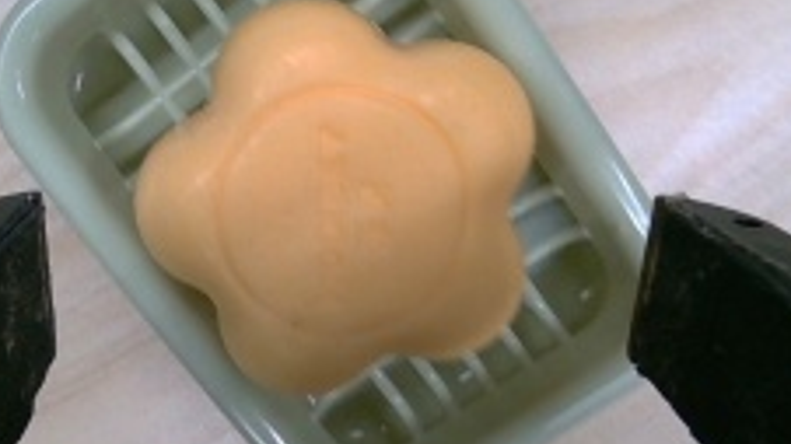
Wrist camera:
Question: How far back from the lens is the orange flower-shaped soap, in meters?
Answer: 0.114 meters.

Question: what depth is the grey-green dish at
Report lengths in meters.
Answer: 0.135 meters.

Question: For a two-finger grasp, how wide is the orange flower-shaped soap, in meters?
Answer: 0.058 meters.

